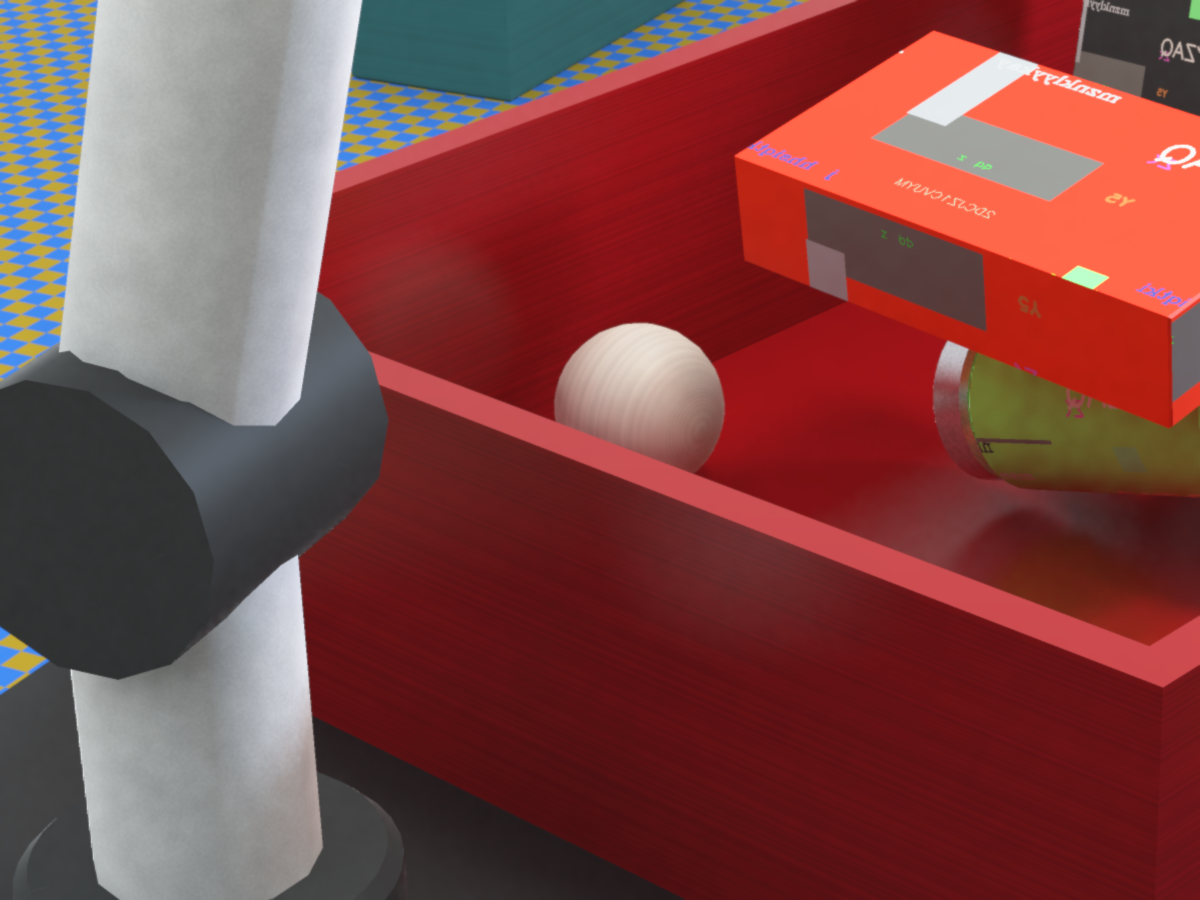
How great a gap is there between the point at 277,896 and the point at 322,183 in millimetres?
191

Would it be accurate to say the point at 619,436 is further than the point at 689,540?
Yes

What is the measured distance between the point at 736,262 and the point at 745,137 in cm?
4.7

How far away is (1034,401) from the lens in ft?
3.413

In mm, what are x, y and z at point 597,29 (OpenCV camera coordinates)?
(-3, -446, 3524)

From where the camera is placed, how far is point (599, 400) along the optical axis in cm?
108.5

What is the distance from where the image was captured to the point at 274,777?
2.711ft

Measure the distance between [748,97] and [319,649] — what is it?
1.016 feet

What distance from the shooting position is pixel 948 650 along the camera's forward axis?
0.790 meters

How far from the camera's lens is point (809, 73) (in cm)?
120.8

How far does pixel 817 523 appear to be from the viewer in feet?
2.713

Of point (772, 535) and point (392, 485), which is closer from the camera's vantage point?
point (772, 535)

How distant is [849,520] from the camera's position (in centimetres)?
109.1

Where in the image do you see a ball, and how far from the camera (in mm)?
[644,394], 1082 mm

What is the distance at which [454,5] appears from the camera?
338.4 centimetres

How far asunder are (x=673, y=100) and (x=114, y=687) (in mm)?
418

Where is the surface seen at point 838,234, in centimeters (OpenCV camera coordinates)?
(7.3, -6.6, 101.9)
